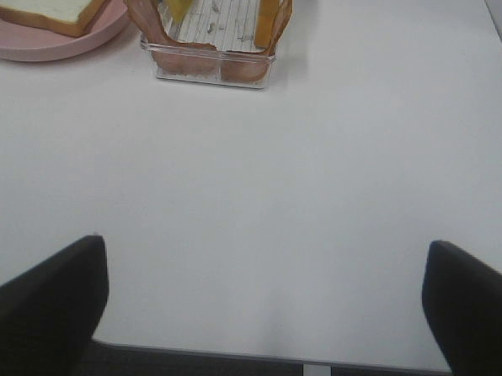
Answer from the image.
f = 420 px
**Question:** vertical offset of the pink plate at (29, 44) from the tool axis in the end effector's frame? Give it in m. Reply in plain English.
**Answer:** The up/down offset of the pink plate from the tool axis, in the end effector's frame, is 0.025 m up.

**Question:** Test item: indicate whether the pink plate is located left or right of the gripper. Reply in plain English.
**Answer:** The side of the gripper that the pink plate is on is the left.

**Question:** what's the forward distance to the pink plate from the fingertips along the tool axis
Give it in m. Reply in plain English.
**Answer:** Moving straight along its axis, the tool tip reaches the level of the pink plate after 0.365 m.

